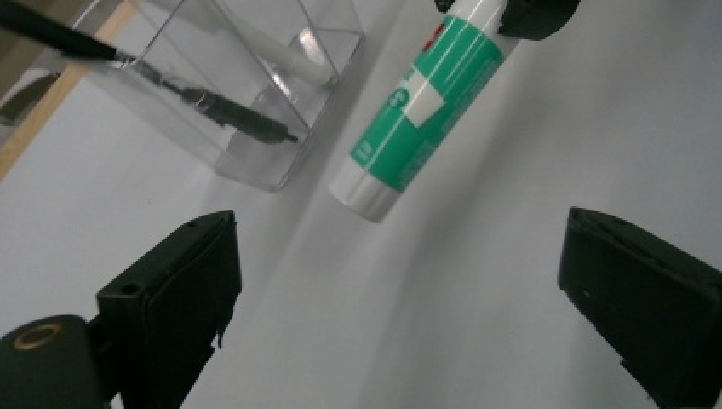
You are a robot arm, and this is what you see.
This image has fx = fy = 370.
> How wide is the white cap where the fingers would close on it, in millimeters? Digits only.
13
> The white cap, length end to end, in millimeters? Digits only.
22
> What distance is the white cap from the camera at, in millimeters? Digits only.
130
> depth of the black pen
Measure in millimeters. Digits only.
140
